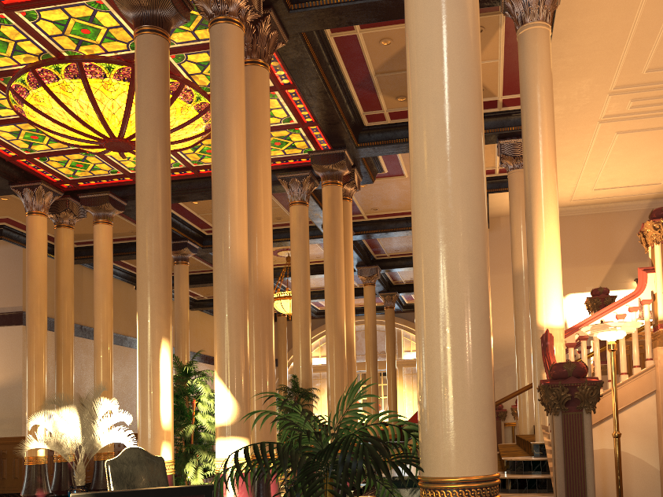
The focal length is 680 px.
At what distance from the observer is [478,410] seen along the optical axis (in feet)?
9.34

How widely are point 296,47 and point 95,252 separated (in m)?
6.71

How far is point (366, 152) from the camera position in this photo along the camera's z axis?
485 inches

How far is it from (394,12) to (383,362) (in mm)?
21089

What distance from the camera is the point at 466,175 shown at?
311 cm

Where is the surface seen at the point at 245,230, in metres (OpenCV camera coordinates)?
(-0.87, -0.16, 7.21)

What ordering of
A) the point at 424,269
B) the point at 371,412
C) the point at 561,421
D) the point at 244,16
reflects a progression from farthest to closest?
1. the point at 371,412
2. the point at 244,16
3. the point at 561,421
4. the point at 424,269

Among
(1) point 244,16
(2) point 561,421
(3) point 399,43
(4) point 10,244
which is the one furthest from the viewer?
(4) point 10,244

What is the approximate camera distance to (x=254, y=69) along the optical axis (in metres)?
8.41

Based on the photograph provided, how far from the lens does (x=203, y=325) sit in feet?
89.6

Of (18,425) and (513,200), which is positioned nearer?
(513,200)

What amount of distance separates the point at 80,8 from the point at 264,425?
17.6 ft

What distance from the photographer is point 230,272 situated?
698 centimetres

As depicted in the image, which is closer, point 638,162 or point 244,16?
point 244,16

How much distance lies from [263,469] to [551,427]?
317 centimetres

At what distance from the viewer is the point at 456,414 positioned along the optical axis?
2.83m

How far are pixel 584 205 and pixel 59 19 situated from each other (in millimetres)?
12107

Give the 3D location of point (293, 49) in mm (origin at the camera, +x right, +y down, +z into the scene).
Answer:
(-487, -2412, 9216)

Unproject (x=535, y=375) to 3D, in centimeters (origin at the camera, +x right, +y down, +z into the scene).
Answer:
(214, 130, 688)

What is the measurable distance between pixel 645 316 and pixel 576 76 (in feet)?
16.8

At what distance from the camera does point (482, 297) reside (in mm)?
3000

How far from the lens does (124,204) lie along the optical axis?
1444cm

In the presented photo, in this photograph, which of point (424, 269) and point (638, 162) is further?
point (638, 162)
